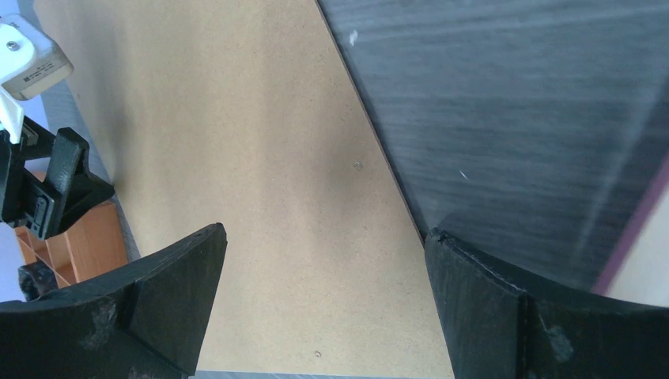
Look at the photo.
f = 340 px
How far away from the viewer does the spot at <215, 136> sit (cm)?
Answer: ~22.5 centimeters
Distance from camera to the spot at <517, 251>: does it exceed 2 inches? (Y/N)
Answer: Y
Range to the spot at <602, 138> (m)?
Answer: ~0.107 meters
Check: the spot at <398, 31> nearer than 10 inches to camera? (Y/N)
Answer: Y
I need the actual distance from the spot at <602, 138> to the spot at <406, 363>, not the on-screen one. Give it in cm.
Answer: ~13.4 centimeters
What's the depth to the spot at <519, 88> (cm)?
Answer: ~11.8 centimeters
